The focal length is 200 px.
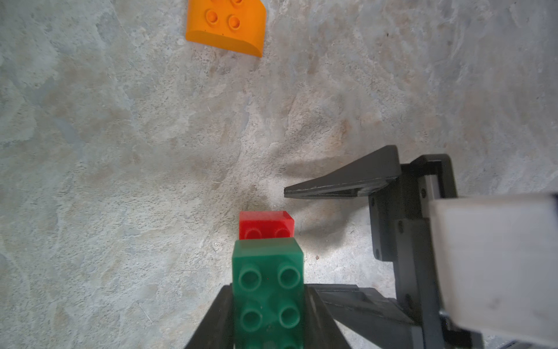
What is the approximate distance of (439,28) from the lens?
18.7 cm

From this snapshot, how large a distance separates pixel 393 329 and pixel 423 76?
20.9cm

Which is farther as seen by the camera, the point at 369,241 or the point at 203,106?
the point at 369,241

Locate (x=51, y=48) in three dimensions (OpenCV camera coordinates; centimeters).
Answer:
(-15.7, -9.1, 13.9)

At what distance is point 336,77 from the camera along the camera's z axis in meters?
0.176

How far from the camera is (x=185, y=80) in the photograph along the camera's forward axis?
156mm

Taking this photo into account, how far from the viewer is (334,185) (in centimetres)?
13.4

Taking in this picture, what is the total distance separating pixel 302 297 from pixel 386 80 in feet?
0.644

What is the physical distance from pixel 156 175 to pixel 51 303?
13.5cm

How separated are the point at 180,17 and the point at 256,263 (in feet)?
0.587

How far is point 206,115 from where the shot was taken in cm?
16.3

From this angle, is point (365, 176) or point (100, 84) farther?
point (100, 84)

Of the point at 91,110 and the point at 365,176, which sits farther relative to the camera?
the point at 91,110

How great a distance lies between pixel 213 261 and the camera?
18.1 cm

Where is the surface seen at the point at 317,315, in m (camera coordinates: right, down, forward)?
(0.016, 0.042, 0.067)

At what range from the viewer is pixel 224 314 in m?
0.068

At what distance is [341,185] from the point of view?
13.2cm
